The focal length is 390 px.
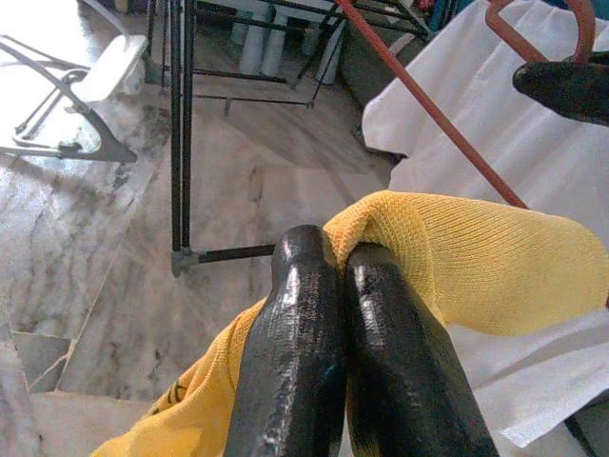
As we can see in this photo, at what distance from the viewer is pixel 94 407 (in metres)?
0.667

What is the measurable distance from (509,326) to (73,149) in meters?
1.067

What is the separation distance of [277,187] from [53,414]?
0.746 m

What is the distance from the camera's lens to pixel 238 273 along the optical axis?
920mm

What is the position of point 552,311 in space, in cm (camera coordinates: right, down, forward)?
(7.4, 2.6, 11.6)

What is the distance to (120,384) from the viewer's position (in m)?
0.701

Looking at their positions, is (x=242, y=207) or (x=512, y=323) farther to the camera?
(x=242, y=207)

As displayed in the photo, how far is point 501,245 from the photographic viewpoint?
102 millimetres

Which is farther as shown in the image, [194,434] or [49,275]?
[49,275]

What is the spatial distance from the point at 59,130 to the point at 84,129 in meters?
0.057

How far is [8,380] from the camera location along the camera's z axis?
65.1 cm

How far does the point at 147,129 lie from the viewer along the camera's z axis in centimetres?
111.1

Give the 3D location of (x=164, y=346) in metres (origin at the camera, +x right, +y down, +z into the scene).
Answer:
(-0.286, 0.237, 0.765)

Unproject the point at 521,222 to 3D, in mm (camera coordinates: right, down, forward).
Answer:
(58, -1, 104)

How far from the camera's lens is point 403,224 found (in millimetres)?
92

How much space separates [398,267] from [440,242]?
0.067 feet

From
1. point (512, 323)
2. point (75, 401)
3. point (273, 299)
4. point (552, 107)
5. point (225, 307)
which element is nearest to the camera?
point (273, 299)

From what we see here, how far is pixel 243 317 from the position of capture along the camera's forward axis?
0.348ft

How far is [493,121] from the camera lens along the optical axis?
17.11 inches

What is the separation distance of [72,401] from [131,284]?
0.794ft

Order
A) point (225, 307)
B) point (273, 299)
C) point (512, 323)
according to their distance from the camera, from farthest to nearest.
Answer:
point (225, 307), point (512, 323), point (273, 299)

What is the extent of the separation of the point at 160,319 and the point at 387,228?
797 millimetres

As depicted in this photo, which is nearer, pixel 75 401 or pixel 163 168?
pixel 75 401
